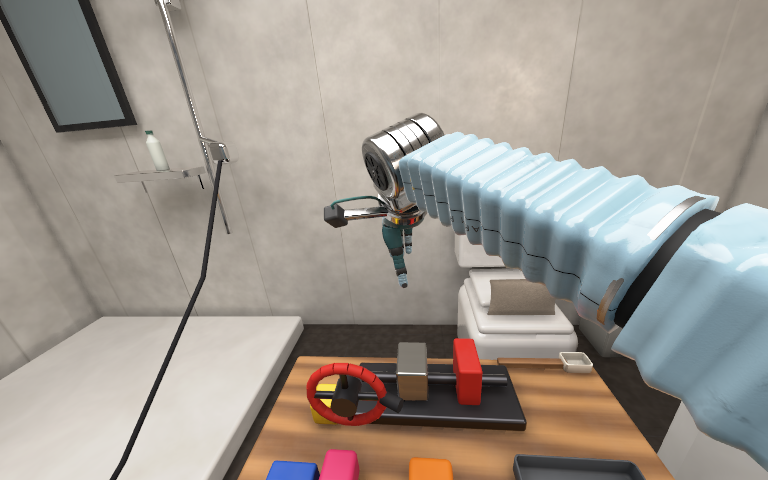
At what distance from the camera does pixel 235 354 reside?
1.630 metres

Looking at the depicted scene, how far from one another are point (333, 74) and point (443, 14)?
568 mm

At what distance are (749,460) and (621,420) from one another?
280 mm

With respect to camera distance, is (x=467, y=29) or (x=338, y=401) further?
(x=467, y=29)

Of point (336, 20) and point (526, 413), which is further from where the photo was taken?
point (336, 20)

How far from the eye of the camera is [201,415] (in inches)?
50.59

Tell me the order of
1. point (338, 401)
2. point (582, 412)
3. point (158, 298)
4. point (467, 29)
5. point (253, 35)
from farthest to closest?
point (158, 298), point (253, 35), point (467, 29), point (582, 412), point (338, 401)

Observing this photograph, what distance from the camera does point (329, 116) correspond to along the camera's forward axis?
146.1 cm

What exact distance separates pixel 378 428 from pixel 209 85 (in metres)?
1.756

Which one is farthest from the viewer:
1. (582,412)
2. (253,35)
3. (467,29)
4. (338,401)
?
(253,35)

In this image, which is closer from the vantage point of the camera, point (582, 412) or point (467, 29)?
point (582, 412)

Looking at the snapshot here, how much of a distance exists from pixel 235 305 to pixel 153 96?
4.487 ft

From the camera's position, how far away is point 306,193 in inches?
64.49

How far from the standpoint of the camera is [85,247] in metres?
1.959

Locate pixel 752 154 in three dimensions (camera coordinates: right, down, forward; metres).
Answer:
(1.739, -0.404, 1.313)

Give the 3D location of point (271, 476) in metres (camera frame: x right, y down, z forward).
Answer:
(-0.161, 0.339, 0.399)

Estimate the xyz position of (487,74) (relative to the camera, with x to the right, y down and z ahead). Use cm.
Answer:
(49.0, -78.4, 131.8)

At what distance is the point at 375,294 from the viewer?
186.2 centimetres

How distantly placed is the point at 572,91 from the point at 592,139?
25.8 centimetres

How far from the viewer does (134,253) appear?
6.350 feet

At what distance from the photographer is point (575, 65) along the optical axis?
1.270 metres

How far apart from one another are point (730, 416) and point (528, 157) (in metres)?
0.142

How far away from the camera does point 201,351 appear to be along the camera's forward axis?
1.677 m
